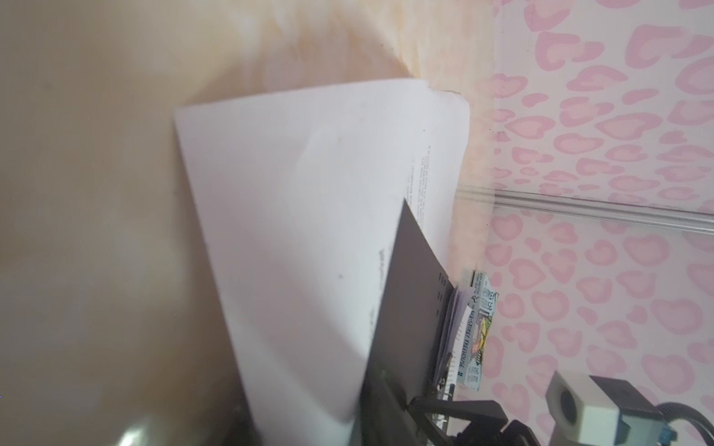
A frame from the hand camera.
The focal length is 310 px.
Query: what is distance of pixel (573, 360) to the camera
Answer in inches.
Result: Close to 30.1 in.
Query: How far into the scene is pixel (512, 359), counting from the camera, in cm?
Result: The depth is 79.8 cm.
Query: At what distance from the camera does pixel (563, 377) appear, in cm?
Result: It's about 24.3 cm away.
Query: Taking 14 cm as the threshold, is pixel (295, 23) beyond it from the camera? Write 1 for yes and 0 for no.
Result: 0
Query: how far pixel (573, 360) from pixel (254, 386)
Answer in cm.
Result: Just about 87.9 cm.
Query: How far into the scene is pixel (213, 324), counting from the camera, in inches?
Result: Estimated at 2.8 in.
